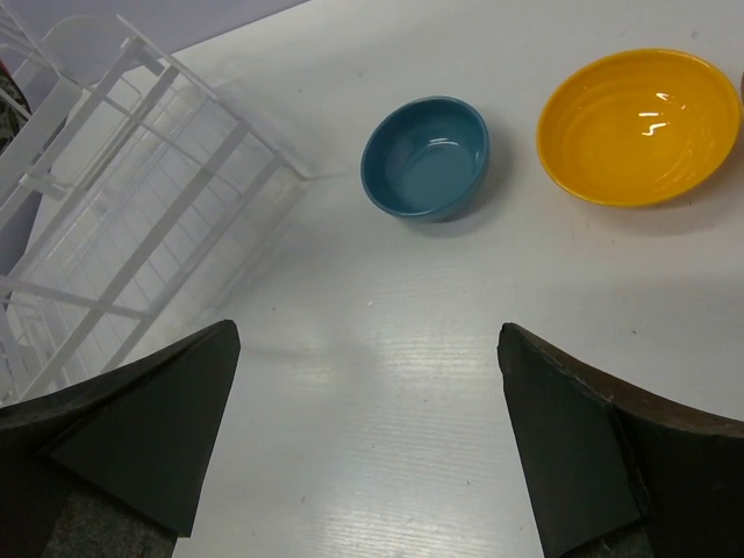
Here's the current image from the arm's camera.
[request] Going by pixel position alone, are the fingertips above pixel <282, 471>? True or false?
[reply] True.
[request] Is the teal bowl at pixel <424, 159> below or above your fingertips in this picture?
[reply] In the picture, the teal bowl at pixel <424, 159> is above the fingertips.
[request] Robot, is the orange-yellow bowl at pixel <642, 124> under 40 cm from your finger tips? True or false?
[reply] true
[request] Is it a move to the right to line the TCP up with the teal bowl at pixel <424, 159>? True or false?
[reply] true
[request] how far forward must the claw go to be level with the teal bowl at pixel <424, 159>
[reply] To be level with the teal bowl at pixel <424, 159>, the gripper must still advance 28.3 cm.
